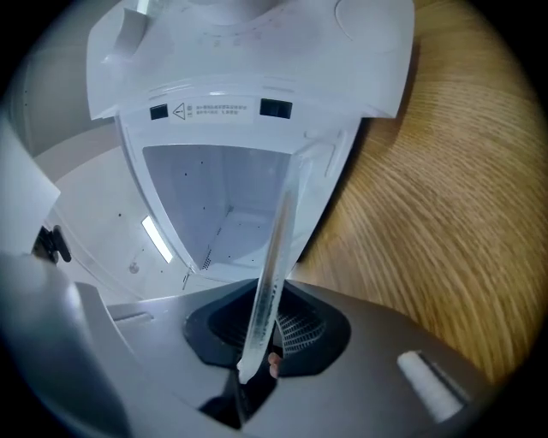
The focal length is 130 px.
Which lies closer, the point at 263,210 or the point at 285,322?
the point at 285,322

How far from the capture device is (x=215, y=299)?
2.52 inches

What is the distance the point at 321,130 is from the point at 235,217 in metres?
0.39

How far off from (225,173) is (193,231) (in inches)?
8.09

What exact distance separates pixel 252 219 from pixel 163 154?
0.33m

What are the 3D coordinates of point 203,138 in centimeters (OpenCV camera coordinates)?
(-5.8, -6.5, 8.9)

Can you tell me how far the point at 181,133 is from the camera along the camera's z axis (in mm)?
84

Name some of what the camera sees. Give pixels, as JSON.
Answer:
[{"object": "plate", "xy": [276, 247]}]

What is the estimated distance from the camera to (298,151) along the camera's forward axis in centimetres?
9.5

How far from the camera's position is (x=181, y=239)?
0.20 m

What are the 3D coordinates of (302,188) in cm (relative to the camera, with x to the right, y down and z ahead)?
(2.7, -2.6, 11.7)

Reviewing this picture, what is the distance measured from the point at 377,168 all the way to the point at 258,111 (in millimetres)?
98

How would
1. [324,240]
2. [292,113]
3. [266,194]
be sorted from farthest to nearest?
[266,194] → [324,240] → [292,113]

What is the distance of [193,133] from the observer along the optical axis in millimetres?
86

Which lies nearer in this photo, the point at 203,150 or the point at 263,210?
the point at 203,150

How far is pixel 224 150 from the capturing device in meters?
0.32

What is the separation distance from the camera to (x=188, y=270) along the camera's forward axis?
0.870 ft

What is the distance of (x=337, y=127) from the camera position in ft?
0.26
